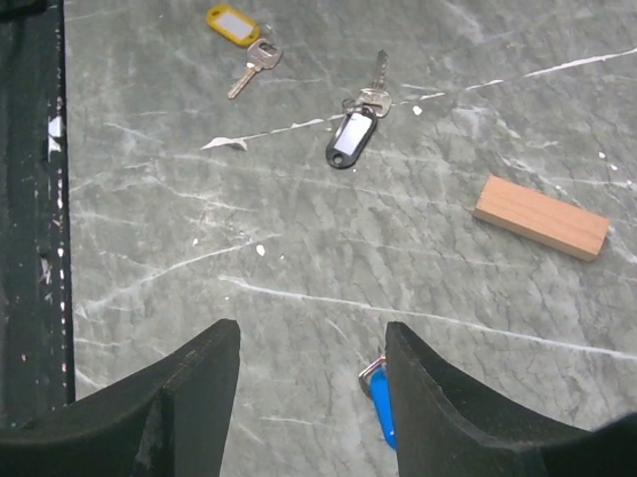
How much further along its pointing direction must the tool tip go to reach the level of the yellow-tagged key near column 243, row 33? 292 mm
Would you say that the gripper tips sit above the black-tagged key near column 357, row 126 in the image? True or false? false
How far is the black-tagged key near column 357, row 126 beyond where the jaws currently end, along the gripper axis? 212 mm
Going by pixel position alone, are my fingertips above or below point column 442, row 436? above
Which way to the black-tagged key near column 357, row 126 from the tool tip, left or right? right
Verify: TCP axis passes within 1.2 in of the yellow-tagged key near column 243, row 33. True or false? false
